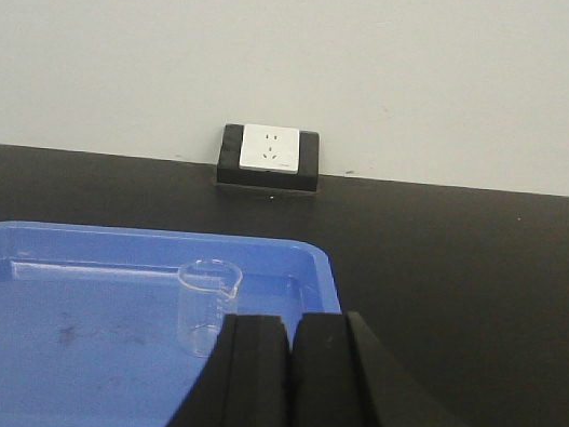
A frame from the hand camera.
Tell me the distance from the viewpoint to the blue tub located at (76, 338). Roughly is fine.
approx. 392 millimetres
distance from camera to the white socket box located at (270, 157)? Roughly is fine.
approx. 741 millimetres
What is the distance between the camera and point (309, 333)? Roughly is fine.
approx. 108 millimetres
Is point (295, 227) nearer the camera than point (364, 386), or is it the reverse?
point (364, 386)
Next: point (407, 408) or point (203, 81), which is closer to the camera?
point (407, 408)
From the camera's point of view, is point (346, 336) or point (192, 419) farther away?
point (346, 336)
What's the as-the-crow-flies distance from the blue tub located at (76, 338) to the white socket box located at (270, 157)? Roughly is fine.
approx. 409 millimetres
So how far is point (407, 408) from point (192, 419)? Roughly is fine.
approx. 33 millimetres
